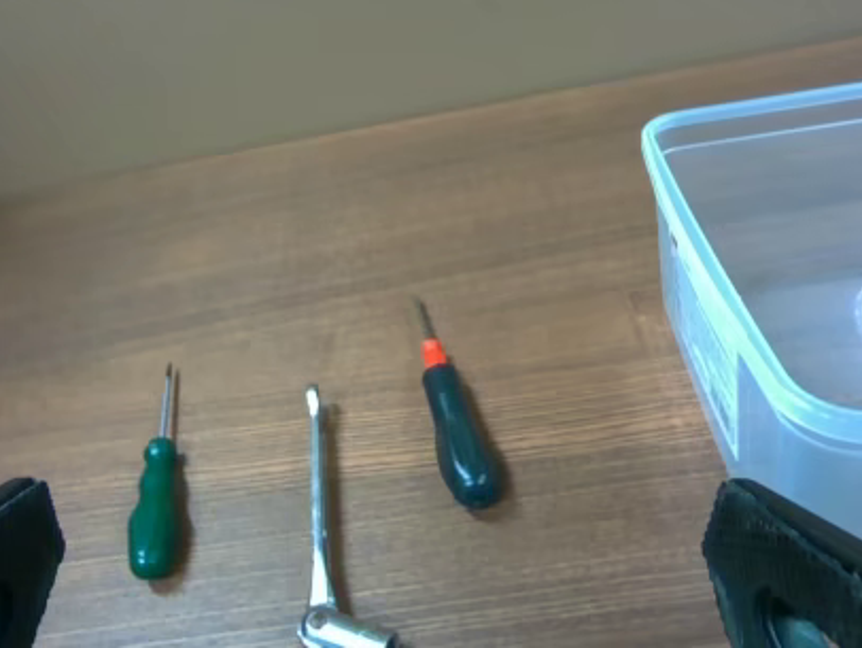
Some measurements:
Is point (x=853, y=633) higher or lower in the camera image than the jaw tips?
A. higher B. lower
B.

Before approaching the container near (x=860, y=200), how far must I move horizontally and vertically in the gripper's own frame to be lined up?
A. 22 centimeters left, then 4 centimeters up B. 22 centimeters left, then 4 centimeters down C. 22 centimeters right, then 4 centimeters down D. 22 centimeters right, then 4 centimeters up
C.

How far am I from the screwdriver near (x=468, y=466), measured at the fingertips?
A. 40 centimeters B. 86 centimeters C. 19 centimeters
C.

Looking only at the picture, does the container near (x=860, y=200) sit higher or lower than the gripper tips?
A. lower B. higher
B.

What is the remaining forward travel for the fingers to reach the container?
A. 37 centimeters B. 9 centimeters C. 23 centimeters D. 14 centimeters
C.

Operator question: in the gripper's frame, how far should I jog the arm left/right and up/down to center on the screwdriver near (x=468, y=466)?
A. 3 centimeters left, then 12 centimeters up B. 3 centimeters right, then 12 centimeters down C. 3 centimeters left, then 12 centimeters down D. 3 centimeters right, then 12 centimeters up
B.

